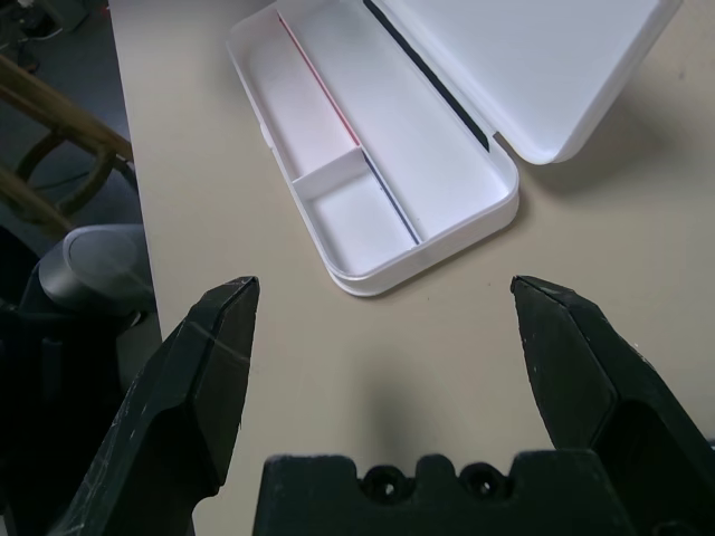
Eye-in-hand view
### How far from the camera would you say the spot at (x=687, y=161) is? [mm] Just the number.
172

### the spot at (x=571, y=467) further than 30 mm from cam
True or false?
true

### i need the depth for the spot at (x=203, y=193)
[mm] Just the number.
233

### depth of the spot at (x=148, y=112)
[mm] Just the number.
276

